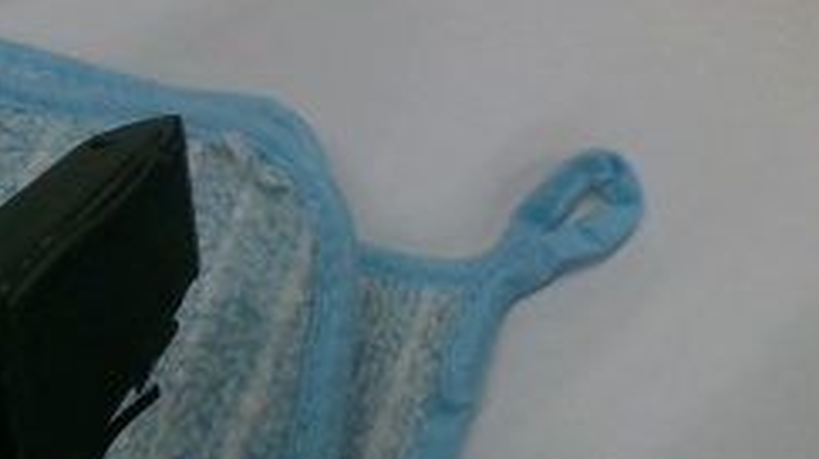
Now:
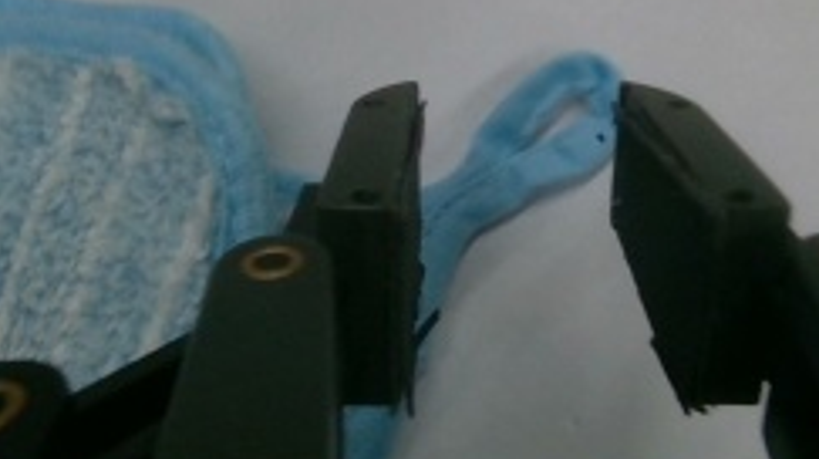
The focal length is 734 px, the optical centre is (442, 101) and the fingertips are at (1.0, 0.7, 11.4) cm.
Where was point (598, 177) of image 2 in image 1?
[615, 256]
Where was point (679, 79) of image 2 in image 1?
[680, 176]
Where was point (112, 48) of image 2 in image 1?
[220, 126]
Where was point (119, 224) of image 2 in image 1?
[232, 270]
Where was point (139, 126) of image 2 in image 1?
[245, 190]
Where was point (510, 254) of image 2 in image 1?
[542, 318]
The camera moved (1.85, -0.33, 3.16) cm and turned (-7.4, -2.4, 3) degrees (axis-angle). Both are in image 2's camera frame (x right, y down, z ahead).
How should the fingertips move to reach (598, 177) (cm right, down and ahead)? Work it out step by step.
In image 1: (615, 256)
Lens distortion: small
Without the rotation = (615, 256) rotated by (7.4, 2.4, -3) degrees = (650, 150)
Parallax in x = 650 − 598 = 52 px
Pixels from centre = 650 − 442 = 208 px
Depth = (focal length × move right − pixels from centre × move ahead) / parallax = (734 × 1.85 − 208 × 3.16) / 52 = (1357.9 − 657.28) / 52 = 700.62 / 52 = 13.5 cm
Right of the camera = (x − centre x) × depth / focal length = (598 − 442) × 13.5 / 734 = 2.9 cm
Down from the camera = (y − centre y) × depth / focal length = (177 − 101) × 13.5 / 734 = 1.4 cm
From the fingertips = (right, down, depth) − fingertips = (2.9, 1.4, 13.5) − (1.0, 0.7, 11.4) = (1.9, 0.7, 2.1) cm
Would the fingertips close on that exact spot? no
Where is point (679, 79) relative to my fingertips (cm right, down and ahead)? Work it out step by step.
In image 1: (680, 176)
Lens distortion: small
Without the rotation = (680, 176) rotated by (7.4, 2.4, -3) degrees = (715, 68)
Parallax in x = 715 − 679 = 36 px
Pixels from centre = 715 − 442 = 273 px
Depth = (focal length × move right − pixels from centre × move ahead) / parallax = (734 × 1.85 − 273 × 3.16) / 36 = (1357.9 − 862.68) / 36 = 495.22 / 36 = 13.8 cm
Right of the camera = (x − centre x) × depth / focal length = (679 − 442) × 13.8 / 734 = 4.5 cm
Down from the camera = (y − centre y) × depth / focal length = (79 − 101) × 13.8 / 734 = -0.4 cm
From the fingertips = (right, down, depth) − fingertips = (4.5, -0.4, 13.8) − (1.0, 0.7, 11.4) = (3.5, -1.1, 2.4) cm
Would the fingertips close on that exact spot? no
